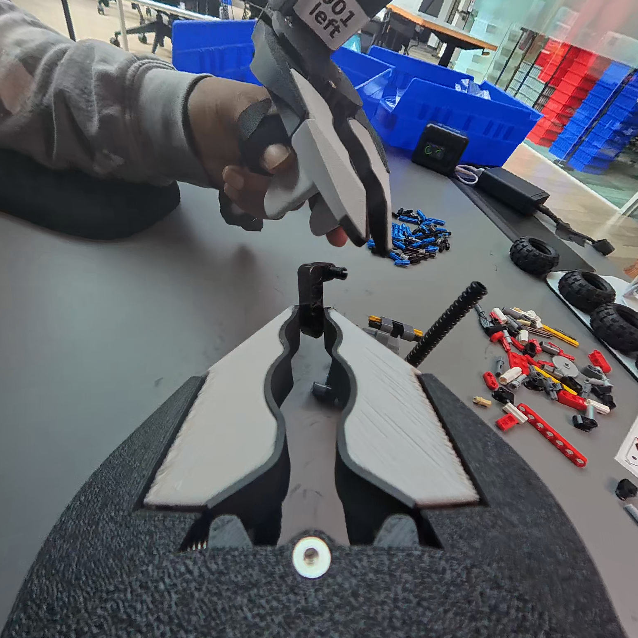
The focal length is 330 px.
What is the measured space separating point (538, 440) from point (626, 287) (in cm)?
31.2

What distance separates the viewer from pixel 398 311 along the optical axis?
0.302 metres

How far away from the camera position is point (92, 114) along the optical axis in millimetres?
261

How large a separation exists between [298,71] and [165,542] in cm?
22.3

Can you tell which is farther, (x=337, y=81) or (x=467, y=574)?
(x=337, y=81)

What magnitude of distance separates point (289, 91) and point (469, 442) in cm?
17.6

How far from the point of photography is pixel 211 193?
36.8cm

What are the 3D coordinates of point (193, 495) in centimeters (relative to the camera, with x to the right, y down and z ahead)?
(-2.4, 3.5, 6.2)

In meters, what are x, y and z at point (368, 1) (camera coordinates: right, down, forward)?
(0.029, -0.185, 0.212)

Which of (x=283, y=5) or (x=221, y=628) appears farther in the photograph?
(x=283, y=5)

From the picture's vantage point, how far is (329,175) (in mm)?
166

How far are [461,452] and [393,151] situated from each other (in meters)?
0.637

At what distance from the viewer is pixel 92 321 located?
0.705 ft

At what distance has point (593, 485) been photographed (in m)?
0.223

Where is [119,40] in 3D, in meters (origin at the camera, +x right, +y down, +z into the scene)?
(-1.598, -2.201, 2.827)

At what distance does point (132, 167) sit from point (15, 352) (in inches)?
6.90

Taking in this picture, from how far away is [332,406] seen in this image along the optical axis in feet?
0.706

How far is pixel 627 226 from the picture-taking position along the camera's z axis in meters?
3.080

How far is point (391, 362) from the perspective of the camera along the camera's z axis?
0.101 meters

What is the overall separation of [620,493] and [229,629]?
0.293m
